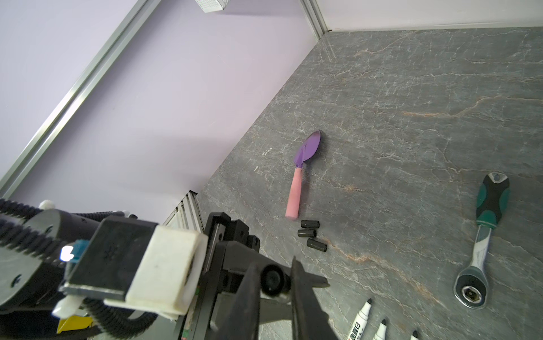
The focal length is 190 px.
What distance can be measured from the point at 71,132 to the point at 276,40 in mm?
605

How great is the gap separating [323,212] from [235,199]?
0.26 meters

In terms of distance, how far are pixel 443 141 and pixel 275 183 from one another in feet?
1.05

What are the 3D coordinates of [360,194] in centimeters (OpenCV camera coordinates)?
(15.5, 4.8, 33.7)

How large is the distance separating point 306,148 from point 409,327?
1.029 ft

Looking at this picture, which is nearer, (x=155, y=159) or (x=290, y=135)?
(x=290, y=135)

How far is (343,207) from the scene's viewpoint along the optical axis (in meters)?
0.34

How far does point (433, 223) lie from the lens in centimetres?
26.1

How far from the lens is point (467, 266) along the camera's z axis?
0.22 metres

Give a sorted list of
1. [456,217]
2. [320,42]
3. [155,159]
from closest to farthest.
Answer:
[456,217]
[155,159]
[320,42]

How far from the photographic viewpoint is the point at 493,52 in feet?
1.02

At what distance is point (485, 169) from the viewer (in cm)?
25.5

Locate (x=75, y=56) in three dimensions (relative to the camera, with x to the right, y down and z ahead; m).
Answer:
(-0.431, -0.221, 0.414)

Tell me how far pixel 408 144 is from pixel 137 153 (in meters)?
0.67

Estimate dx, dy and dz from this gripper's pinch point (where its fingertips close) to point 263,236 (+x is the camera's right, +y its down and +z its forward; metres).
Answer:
(-0.021, 0.096, 0.326)

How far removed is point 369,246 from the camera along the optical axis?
0.964 feet

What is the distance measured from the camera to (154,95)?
1.695 feet

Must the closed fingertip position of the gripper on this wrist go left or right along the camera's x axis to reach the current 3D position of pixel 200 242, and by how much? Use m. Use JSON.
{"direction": "left", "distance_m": 0.035}

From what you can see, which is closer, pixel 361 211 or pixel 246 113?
pixel 361 211

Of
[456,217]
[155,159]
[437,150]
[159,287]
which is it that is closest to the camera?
[159,287]

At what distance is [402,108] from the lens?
36.2 cm

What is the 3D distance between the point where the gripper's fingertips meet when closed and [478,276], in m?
0.26

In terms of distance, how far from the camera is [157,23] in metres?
0.46

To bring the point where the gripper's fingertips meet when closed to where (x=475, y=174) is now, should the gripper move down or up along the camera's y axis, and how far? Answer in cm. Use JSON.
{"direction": "up", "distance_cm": 3.9}

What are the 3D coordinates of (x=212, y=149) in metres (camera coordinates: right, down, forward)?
(-0.208, -0.051, 0.655)

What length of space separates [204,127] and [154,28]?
0.838 ft

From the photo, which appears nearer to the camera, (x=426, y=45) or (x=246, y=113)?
(x=426, y=45)
